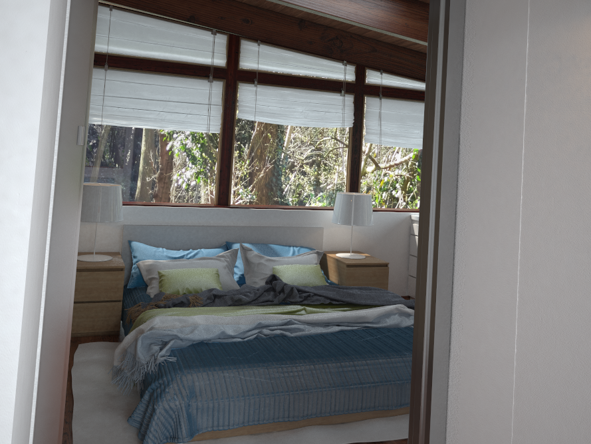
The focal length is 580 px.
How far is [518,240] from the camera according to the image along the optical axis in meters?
1.28

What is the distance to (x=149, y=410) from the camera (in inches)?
118

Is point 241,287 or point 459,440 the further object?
point 241,287

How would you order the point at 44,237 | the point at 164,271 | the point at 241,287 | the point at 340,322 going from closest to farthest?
the point at 44,237
the point at 340,322
the point at 241,287
the point at 164,271

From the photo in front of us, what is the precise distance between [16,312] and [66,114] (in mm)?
633

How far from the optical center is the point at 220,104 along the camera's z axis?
5.38 m

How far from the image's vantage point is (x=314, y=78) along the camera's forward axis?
5.70 m

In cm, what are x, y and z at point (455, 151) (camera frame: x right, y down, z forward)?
(41, -18, 147)

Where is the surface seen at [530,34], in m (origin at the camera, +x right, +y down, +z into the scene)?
(0.52, -0.41, 1.22)

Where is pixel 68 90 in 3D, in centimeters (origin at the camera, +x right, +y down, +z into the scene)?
(-45, -26, 113)

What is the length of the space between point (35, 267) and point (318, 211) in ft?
16.4

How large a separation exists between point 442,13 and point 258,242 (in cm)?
421

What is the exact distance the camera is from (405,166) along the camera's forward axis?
6.19m

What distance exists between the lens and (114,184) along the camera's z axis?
4.85m

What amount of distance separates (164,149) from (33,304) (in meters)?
4.61

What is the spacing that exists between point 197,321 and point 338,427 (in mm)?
1035

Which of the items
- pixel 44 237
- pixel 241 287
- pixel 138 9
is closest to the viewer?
pixel 44 237

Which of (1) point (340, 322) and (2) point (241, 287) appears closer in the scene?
(1) point (340, 322)

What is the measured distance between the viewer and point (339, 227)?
5.85 metres

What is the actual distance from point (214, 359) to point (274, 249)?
2.16 m

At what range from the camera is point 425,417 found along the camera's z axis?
1549mm

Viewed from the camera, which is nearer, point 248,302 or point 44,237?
point 44,237

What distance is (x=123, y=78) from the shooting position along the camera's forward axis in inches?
198
